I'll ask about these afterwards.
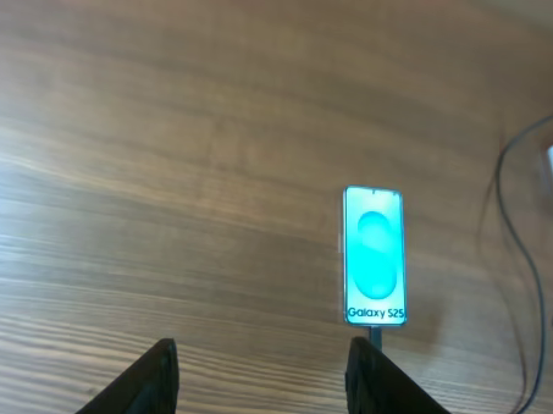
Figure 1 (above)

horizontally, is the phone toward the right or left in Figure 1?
right

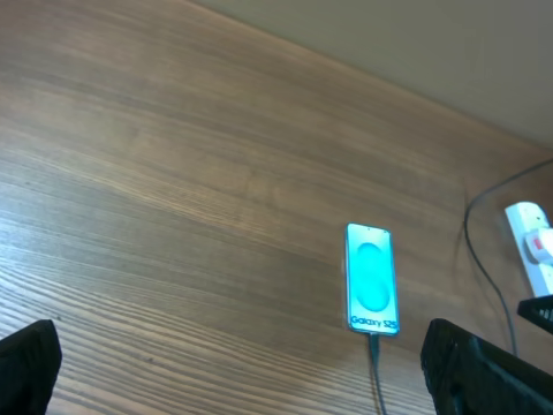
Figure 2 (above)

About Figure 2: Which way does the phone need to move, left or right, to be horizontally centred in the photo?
left

